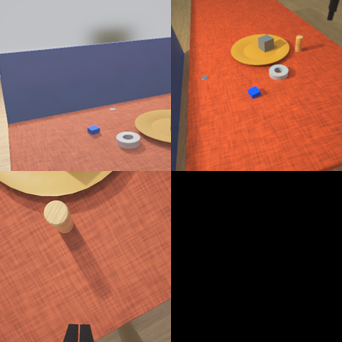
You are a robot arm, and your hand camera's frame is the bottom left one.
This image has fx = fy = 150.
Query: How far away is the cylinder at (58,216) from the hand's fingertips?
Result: Close to 11.8cm.
